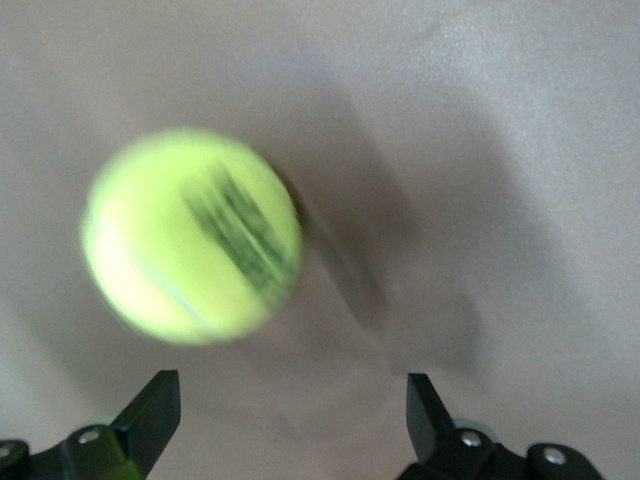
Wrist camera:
Calculate the gripper-frame translation, excluding approach, that aligns the gripper with the ball seen at 192,235. -> Left 1.2 inches, up 2.6 inches.
